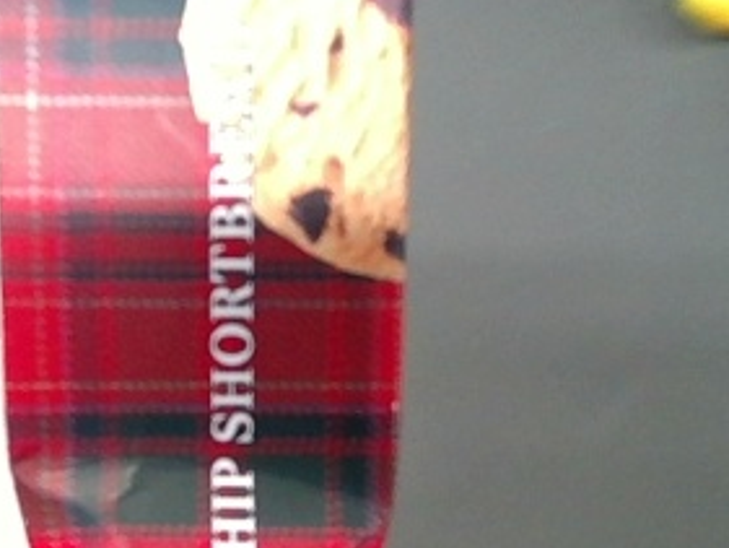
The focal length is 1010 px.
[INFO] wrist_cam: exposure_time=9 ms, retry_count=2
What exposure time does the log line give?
9 ms
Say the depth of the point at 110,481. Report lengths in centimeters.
The depth is 9.9 centimeters.
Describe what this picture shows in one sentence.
A red tartan package of shortbread with a chocolate chip biscuit pictured on it is seen against a plain grey surface, with a bit of something yellow in the top right corner.
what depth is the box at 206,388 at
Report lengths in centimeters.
About 10.0 centimeters from the camera.
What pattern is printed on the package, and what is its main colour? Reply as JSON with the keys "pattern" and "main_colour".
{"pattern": "tartan", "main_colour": "red"}
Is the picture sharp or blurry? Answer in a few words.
Somewhat blurry
